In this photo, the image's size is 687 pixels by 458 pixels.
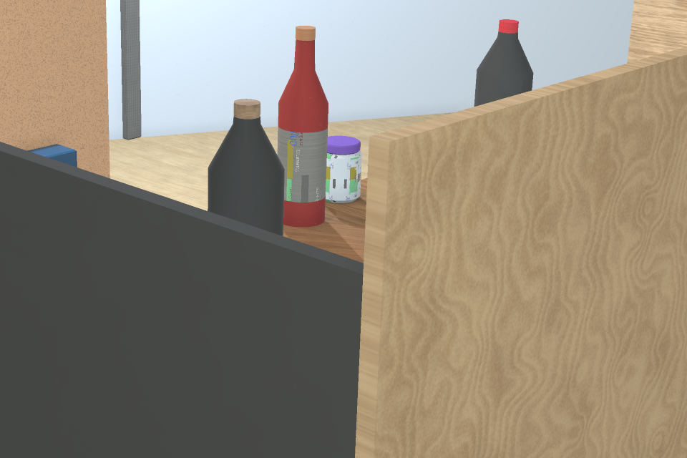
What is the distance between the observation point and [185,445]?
4.146 ft

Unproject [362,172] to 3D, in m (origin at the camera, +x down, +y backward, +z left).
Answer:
(-0.189, -4.445, -0.064)

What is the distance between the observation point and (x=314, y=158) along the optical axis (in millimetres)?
1992

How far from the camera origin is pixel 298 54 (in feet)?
6.431

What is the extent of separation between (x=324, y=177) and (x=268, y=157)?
53.5 cm

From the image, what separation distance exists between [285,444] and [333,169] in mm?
1000

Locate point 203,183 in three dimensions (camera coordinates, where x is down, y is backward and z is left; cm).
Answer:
(-14.7, -426.8, 45.2)

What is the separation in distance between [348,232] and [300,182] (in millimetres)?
106

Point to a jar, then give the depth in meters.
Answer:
(343, 169), 2.125 meters

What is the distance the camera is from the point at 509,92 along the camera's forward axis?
2023mm

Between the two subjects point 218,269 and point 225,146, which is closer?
point 218,269

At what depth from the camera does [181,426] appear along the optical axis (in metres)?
1.261

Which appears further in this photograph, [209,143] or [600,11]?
[600,11]

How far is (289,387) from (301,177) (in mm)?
875

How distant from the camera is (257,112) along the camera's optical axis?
4.869 ft

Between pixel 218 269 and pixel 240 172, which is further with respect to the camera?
pixel 240 172

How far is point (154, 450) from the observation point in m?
1.298

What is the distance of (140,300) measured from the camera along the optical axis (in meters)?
1.257
